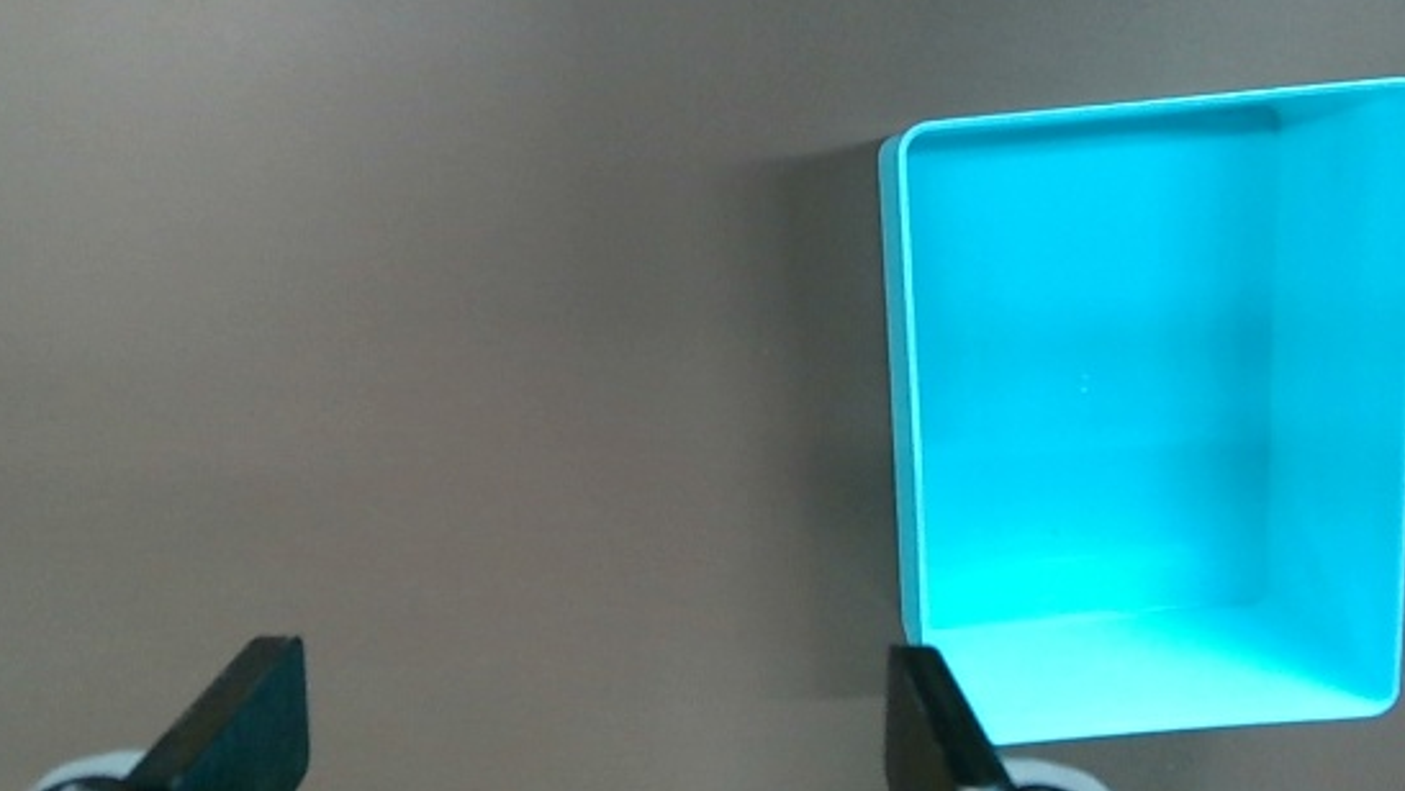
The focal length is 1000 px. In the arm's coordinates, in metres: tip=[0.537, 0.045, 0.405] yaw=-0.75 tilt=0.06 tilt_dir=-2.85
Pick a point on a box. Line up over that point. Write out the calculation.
Box: at (900, 378)
Where the gripper would land: (667, 289)
Gap right in the picture ≈ 0.126 m
Gap up in the picture ≈ -0.046 m
Picture right, in the arm's axes = (cos(yaw), sin(yaw)) = (cos(-0.75), sin(-0.75)) = (0.732, -0.682)
Picture up, in the arm's axes = (-sin(yaw), cos(yaw)) = (0.682, 0.732)
Move = gap right × picture right + gap up × picture up = 0.126 × (0.732, -0.682) + (-0.046) × (0.682, 0.732) = (0.061, -0.120) m
New position = tip + move = (0.537, 0.045) + (0.061, -0.120) = (0.598, -0.075) m
Length of the move = √(0.061² + (-0.120)²) = 0.135 m
Lined up before moving (within 0.02 m)? 0.135 ≥ 0.02, so no
